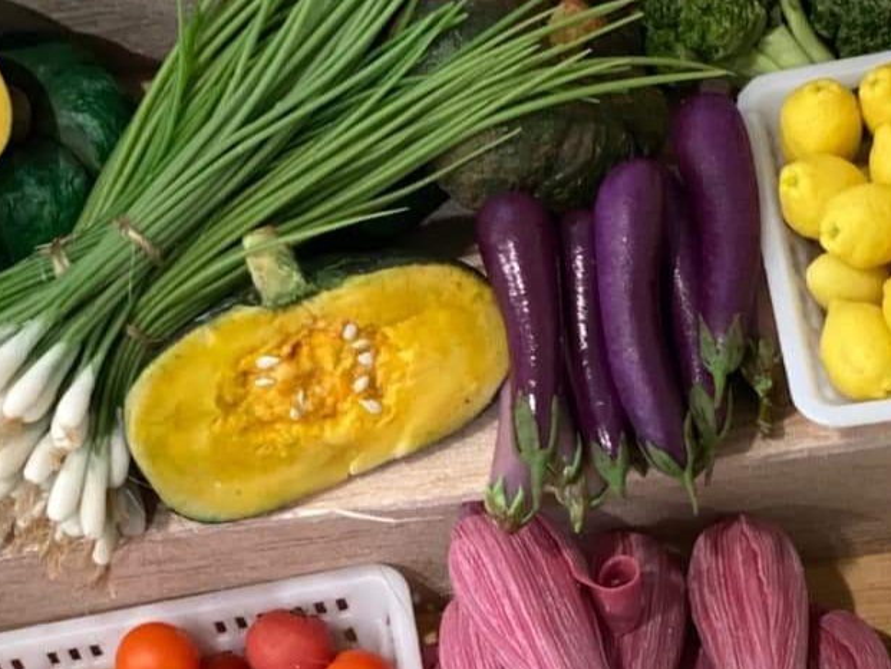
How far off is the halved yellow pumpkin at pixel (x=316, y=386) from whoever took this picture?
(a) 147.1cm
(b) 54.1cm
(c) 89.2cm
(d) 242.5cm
(a)

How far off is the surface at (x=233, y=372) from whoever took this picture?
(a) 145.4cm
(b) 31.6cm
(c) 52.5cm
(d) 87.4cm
(a)

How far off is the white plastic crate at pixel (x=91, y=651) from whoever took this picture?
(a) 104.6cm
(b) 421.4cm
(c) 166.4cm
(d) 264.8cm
(c)

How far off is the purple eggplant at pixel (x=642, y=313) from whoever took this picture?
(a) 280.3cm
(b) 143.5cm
(b)

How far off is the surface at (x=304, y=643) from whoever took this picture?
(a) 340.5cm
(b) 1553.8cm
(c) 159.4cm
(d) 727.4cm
(c)

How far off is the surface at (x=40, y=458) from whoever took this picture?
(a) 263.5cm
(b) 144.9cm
(b)

